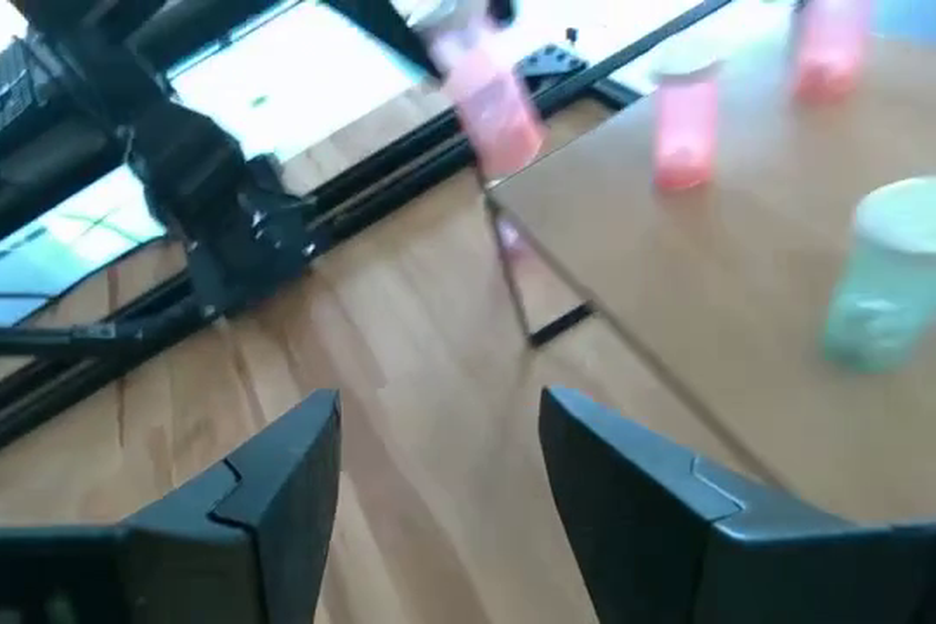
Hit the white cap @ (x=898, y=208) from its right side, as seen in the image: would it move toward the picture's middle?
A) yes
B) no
A
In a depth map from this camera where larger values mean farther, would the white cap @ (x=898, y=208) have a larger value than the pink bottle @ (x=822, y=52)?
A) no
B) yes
A
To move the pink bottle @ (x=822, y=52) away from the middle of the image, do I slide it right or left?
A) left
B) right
B
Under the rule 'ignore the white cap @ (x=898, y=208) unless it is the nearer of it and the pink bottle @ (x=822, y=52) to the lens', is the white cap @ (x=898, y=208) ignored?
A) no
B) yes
A
